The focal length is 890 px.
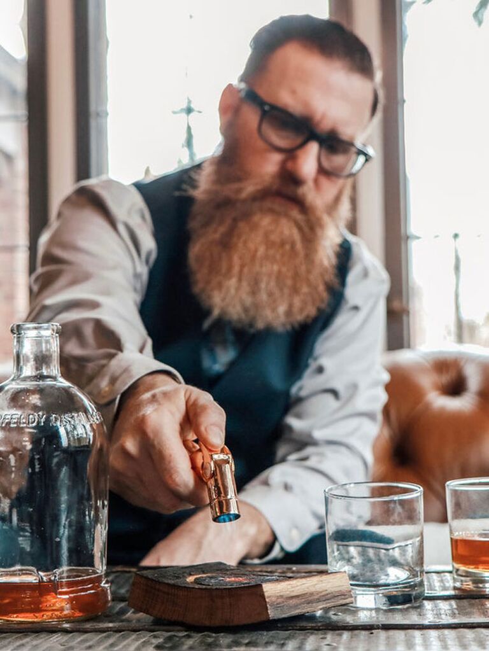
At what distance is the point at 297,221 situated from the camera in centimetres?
113

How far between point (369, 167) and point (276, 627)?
103 cm

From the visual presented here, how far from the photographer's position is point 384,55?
140 centimetres

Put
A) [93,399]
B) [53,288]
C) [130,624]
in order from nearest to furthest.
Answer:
1. [130,624]
2. [93,399]
3. [53,288]

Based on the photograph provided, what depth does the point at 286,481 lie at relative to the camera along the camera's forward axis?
1041 mm

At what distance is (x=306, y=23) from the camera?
116 centimetres

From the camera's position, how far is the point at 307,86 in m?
1.13

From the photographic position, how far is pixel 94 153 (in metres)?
1.44

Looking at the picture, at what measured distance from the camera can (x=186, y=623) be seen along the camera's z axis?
0.52 meters

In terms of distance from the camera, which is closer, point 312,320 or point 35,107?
point 312,320

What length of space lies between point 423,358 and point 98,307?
26.3 inches

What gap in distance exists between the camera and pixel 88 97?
140 centimetres

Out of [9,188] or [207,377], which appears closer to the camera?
[207,377]

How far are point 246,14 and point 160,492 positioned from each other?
0.69 m

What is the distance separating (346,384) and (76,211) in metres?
0.41

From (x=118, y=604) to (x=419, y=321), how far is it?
3.24 feet

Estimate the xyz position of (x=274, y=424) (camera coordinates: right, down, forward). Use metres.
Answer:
(0.04, 0.12, 1.06)

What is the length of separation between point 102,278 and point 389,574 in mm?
552

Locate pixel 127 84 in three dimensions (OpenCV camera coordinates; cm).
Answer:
(-17, -34, 127)

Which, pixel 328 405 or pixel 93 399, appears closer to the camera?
pixel 93 399

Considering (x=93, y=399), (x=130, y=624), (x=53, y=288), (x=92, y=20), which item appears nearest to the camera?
(x=130, y=624)

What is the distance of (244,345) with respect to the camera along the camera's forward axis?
106 centimetres

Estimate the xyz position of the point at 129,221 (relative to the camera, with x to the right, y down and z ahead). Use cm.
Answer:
(-14, -13, 108)
